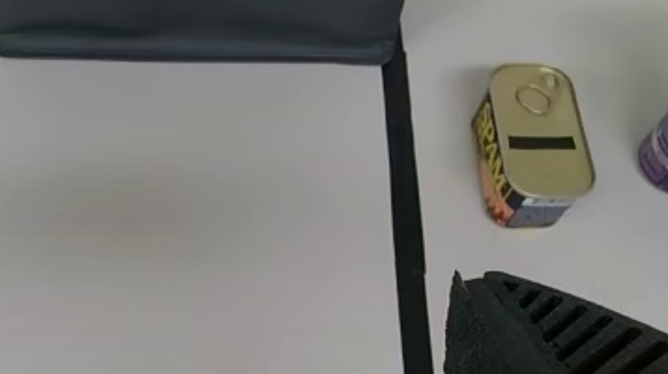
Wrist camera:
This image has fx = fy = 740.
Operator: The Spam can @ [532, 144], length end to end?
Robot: The real-world length of the Spam can @ [532, 144] comes to approximately 4.3 inches.
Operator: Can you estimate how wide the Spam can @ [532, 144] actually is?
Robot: In reality, the Spam can @ [532, 144] is 2.6 inches wide.
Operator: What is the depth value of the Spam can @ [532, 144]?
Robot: Looking through the camera, the Spam can @ [532, 144] is about 18.3 inches away.
